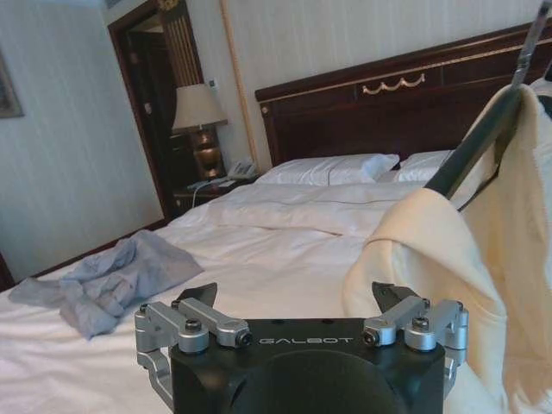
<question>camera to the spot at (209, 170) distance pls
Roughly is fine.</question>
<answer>About 2.8 metres.</answer>
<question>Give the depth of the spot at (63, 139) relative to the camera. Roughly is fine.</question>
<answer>About 3.1 metres.</answer>
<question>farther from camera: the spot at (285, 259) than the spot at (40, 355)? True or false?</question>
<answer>True.</answer>
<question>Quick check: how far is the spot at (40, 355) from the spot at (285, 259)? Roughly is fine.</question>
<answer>About 0.7 metres.</answer>
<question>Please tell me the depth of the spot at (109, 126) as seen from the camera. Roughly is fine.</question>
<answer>About 3.4 metres.</answer>
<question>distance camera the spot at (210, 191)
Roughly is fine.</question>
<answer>About 2.4 metres.</answer>
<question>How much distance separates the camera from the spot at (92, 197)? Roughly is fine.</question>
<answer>About 3.3 metres.</answer>
